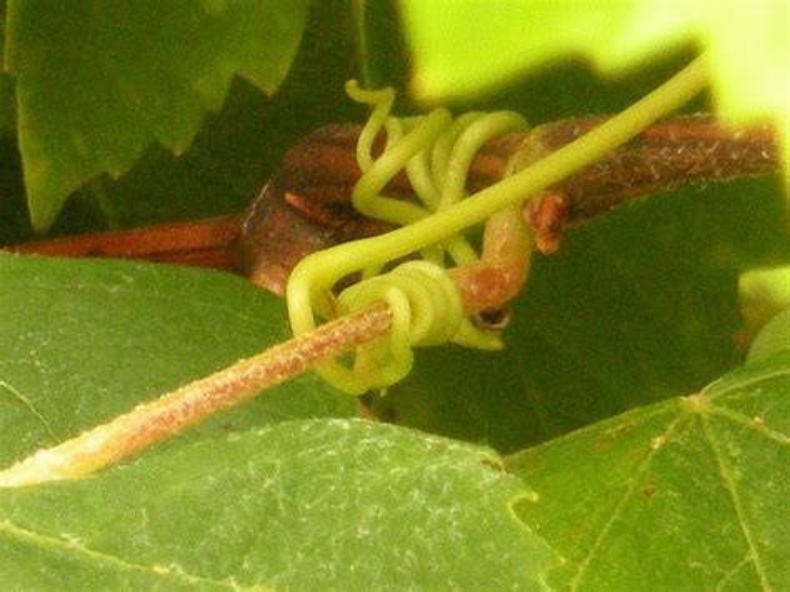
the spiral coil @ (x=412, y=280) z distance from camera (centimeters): 20
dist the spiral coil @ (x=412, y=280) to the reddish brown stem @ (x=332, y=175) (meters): 0.03
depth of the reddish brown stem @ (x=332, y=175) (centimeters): 22
